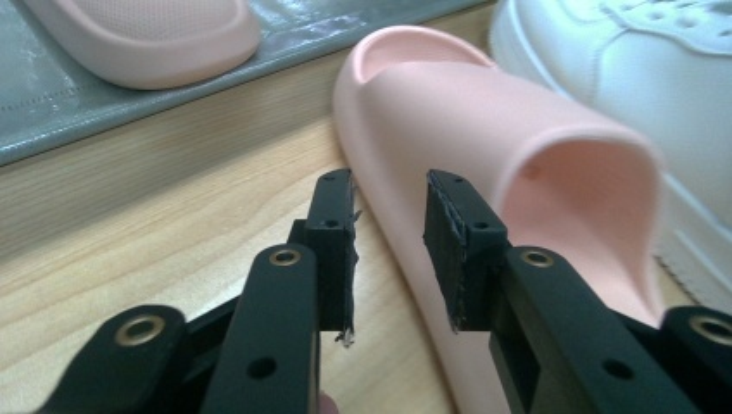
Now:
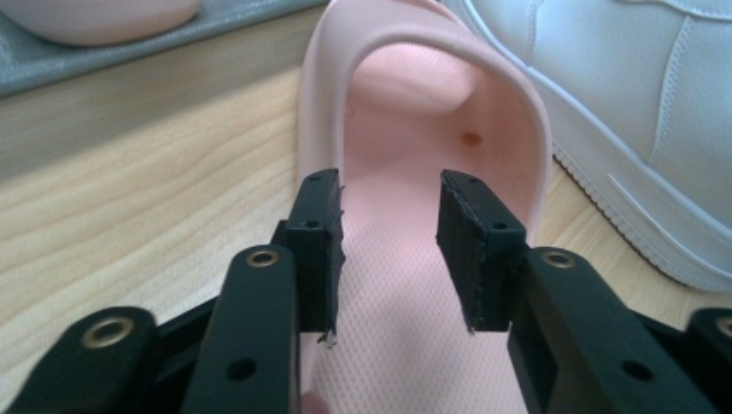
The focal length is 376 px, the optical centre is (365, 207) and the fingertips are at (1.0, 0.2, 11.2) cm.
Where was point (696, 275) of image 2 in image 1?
out of view
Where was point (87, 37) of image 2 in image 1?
[152, 82]
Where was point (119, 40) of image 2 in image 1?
[182, 84]
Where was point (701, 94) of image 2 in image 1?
out of view
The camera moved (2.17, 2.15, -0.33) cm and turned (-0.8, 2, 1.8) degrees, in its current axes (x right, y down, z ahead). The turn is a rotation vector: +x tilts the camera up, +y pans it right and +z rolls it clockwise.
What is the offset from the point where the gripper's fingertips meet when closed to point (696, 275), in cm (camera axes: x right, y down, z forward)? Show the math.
In image 1: out of view, so can't triangulate
Depth by eye: about 18.4 cm
Right of the camera: about 16.4 cm
Down from the camera: about 3.4 cm
Offset = (right, down, depth) - fingertips = (16.4, 3.4, 18.4) - (1.0, 0.2, 11.2) = (15.4, 3.2, 7.2) cm
Is that point where the fingertips would close? no
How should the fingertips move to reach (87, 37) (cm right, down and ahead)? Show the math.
In image 1: (152, 82)
Lens distortion: small
Without the rotation = (152, 82) rotated by (0.8, -2, -1.8) degrees = (129, 81)
Parallax in y = 81 - 37 = 44 px
Pixels from centre = 81 - 207 = -126 px
Depth = (focal length * move down - pixels from centre * move ahead) / parallax = (376 * 2.15 - (-126) * (-0.33)) / 44 = (808.4 - 41.58) / 44 = 766.82 / 44 = 17.4 cm
Right of the camera: about -13.1 cm
Down from the camera: about -8.0 cm
Offset = (right, down, depth) - fingertips = (-13.1, -8.0, 17.4) - (1.0, 0.2, 11.2) = (-14.1, -8.2, 6.2) cm
Is that point where the fingertips would close? no
